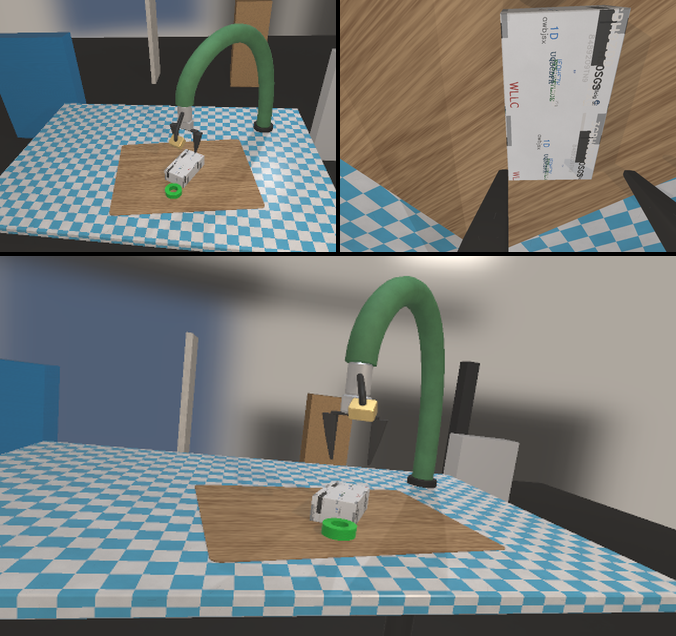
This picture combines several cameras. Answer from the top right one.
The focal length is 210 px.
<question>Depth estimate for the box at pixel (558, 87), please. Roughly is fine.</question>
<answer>17 cm</answer>
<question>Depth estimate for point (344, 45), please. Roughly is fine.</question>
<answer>20 cm</answer>
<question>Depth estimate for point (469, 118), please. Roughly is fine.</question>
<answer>24 cm</answer>
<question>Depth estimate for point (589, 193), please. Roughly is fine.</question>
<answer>30 cm</answer>
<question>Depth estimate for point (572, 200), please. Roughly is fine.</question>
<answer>31 cm</answer>
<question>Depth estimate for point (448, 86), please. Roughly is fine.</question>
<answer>22 cm</answer>
